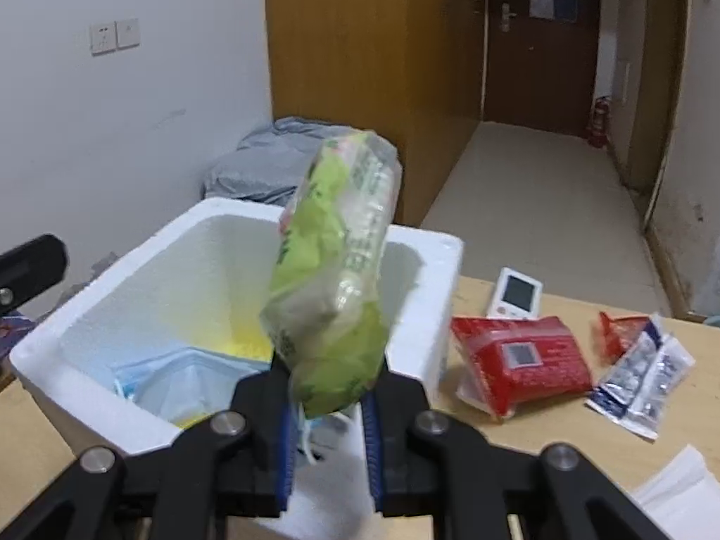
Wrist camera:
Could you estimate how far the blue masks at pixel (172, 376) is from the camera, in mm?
225 mm
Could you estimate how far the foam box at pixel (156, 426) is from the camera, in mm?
132 mm
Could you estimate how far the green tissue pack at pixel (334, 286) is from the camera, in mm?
91 mm
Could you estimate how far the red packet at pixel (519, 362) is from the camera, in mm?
281 mm
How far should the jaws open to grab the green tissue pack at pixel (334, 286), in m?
0.026 m
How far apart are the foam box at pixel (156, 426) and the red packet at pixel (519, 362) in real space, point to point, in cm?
25.0 cm
